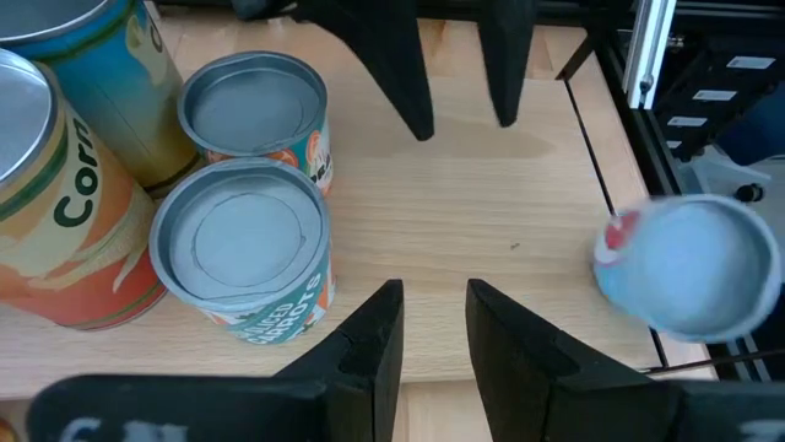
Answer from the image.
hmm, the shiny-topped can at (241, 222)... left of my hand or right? Left.
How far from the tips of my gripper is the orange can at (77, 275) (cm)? 12.9 cm.
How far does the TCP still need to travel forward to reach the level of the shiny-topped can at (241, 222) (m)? 0.050 m.
